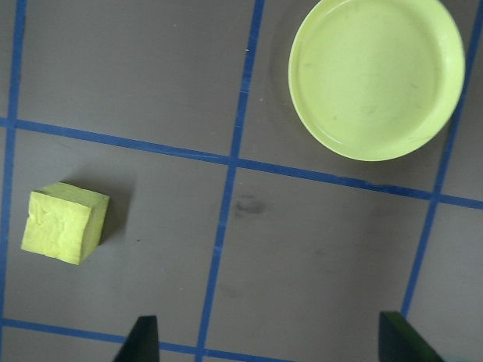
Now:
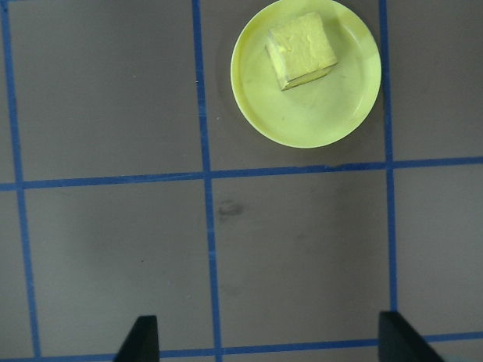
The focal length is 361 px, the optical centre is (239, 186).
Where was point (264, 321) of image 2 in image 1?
[256, 331]
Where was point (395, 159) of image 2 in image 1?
[443, 192]
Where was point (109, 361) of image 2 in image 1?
[78, 337]
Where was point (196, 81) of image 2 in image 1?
[246, 50]
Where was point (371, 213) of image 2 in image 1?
[401, 243]
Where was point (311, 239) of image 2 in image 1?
[329, 257]
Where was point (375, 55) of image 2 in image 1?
[458, 70]
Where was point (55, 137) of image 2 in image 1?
[64, 75]
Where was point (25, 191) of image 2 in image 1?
[17, 130]
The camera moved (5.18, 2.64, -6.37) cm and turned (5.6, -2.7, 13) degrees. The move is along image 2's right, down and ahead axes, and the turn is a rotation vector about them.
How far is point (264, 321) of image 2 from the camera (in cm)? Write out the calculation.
In image 1: (256, 331)
Lens distortion: small
Without the rotation = (256, 331) rotated by (-5.6, 2.7, -13) degrees = (312, 364)
Shift in x = 312 − 264 = 48 px
Pixels from centre = 312 − 239 = 73 px
Depth = (focal length × move right − pixels from centre × move ahead) / shift = (361 × 5.18 − 73 × (-6.37)) / 48 = (1869.98 − (-465.01)) / 48 = 2334.99 / 48 = 48.6 cm
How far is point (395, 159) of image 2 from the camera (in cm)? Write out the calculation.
In image 1: (443, 192)
Lens distortion: small
Without the rotation = (443, 192) rotated by (-5.6, 2.7, -13) degrees = (466, 178)
Shift in x = 466 − 395 = 71 px
Pixels from centre = 466 − 239 = 227 px
Depth = (focal length × move right − pixels from centre × move ahead) / shift = (361 × 5.18 − 227 × (-6.37)) / 71 = (1869.98 − (-1445.99)) / 71 = 3315.97 / 71 = 46.7 cm
